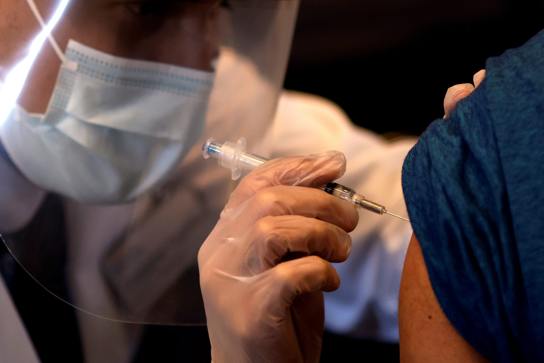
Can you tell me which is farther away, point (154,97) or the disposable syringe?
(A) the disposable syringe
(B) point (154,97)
B
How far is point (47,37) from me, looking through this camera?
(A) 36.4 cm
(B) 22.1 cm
A
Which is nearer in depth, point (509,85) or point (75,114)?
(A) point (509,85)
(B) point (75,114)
A
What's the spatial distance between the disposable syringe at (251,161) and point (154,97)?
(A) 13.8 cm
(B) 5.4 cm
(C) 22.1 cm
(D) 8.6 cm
A
